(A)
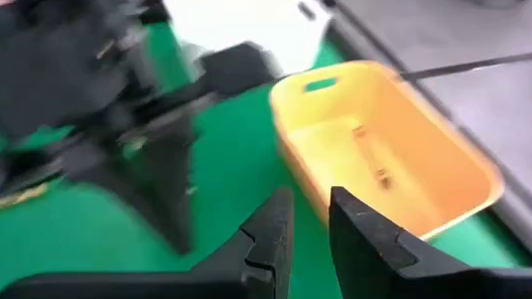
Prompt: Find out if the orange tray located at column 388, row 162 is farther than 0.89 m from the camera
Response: nope

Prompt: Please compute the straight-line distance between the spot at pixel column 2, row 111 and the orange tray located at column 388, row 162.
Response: About 0.346 m, straight-line.

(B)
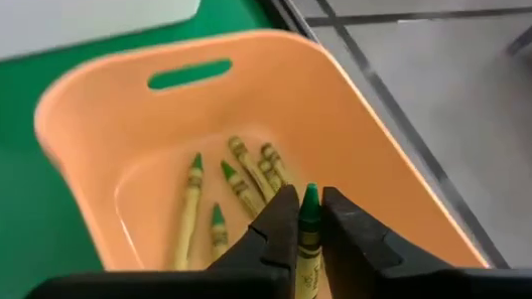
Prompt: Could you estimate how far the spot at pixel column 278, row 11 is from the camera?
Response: About 0.300 m from the camera.

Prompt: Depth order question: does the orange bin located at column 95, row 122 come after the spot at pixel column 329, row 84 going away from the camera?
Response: nope

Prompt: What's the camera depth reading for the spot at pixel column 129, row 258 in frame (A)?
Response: Approximately 0.292 m.

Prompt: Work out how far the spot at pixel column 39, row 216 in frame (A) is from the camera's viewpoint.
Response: Around 0.314 m.

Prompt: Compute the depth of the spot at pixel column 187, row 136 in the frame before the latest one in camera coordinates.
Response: Roughly 0.187 m.

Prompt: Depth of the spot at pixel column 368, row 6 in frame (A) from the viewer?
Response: The camera is 2.520 m from the spot at pixel column 368, row 6 in frame (A).

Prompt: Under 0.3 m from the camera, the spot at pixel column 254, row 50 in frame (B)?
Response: yep

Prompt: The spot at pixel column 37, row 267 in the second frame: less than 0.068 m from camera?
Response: nope

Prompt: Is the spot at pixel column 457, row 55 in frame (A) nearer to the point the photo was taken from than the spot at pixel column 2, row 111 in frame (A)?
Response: nope

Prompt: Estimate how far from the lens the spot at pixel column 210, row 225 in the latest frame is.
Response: The camera is 0.194 m from the spot at pixel column 210, row 225 in the latest frame.

